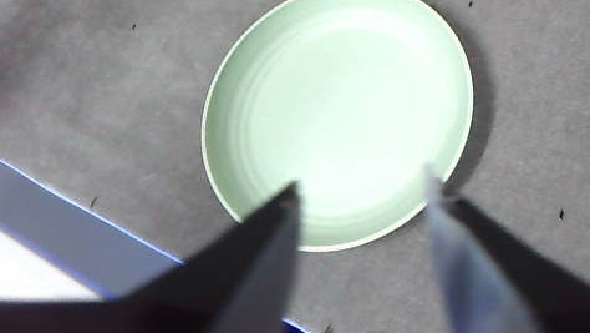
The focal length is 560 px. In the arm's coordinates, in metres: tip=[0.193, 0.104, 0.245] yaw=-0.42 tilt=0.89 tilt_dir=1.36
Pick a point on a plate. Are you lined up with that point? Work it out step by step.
Plate: at (340, 96)
Spot straight below the gripper: (461, 310)
Error right in the picture ≈ -0.076 m
Error up in the picture ≈ 0.145 m
Picture right, in the arm's axes = (cos(yaw), sin(yaw)) = (cos(-0.42), sin(-0.42)) = (0.913, -0.408)
Picture up, in the arm's axes = (-sin(yaw), cos(yaw)) = (0.408, 0.913)
Move = error right * picture right + error up * picture up = -0.076 * (0.913, -0.408) + 0.145 * (0.408, 0.913) = (-0.010, 0.163) m
Goal = tip + move = (0.193, 0.104) + (-0.010, 0.163) = (0.183, 0.267) m
Distance to move = sqrt((-0.010)^2 + 0.163^2) = 0.163 m
Lined up (within 0.02 m)? 0.163 >= 0.02, so no
